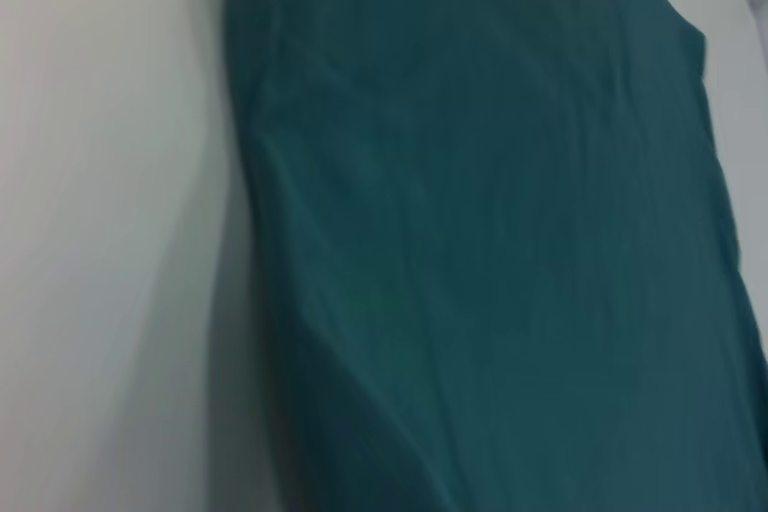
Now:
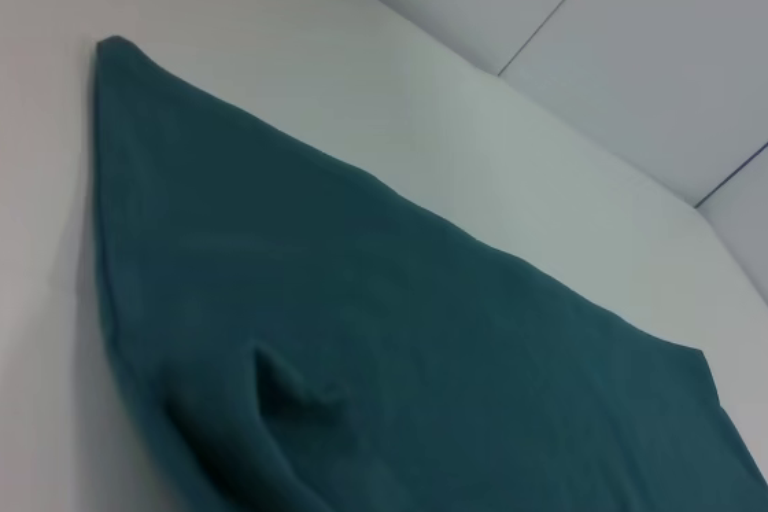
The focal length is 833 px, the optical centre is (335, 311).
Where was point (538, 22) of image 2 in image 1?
out of view
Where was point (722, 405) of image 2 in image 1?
[718, 155]
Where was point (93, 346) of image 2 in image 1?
out of view
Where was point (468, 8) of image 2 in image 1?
out of view
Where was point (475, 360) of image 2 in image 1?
[553, 16]
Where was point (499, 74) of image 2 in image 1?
out of view
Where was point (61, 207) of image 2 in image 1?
out of view
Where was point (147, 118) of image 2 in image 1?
out of view
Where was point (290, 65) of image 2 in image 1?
out of view
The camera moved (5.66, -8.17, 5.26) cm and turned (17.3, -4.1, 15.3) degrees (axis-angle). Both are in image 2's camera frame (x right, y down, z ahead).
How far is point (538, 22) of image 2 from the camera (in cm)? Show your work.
Same point in image 1: out of view, so can't triangulate
Estimated depth ≈ 88.0 cm
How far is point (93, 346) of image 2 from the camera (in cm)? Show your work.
Same point in image 1: out of view, so can't triangulate
Estimated depth ≈ 30.3 cm
